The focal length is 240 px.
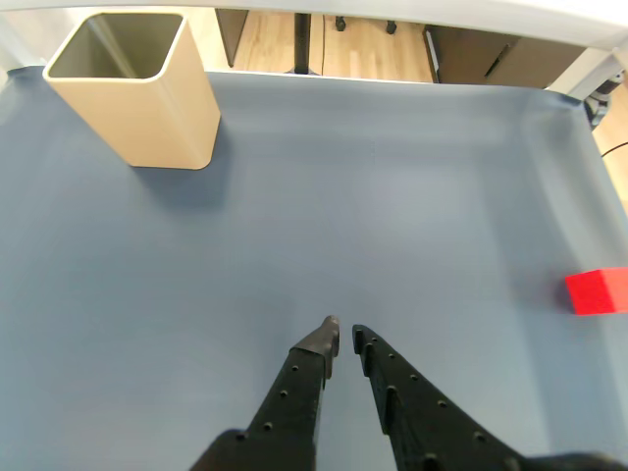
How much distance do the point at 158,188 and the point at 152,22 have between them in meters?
0.148

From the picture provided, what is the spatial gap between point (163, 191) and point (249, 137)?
0.112 meters

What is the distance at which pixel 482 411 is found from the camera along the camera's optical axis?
0.205 metres

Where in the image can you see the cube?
(599, 291)

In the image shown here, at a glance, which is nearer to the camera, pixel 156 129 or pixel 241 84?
pixel 156 129

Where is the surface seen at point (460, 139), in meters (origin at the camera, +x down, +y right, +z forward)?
(-0.116, 0.186, 0.291)

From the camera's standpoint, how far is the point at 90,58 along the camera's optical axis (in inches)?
8.14

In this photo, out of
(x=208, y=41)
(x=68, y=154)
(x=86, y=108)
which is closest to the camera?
(x=86, y=108)

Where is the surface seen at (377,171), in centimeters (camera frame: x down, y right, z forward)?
(-7.3, 8.0, 27.4)

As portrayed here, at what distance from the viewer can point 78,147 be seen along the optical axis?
26.9 cm

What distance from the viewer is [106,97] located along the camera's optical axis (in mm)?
182

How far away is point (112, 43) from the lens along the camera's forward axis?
0.726 ft

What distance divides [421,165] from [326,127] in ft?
0.394

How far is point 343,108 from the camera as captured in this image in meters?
0.299

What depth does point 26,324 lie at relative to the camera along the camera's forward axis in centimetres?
21.3

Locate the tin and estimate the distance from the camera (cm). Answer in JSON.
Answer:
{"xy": [132, 83], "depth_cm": 17.1}

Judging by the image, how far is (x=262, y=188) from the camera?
262mm

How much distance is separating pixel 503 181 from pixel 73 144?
0.492 meters
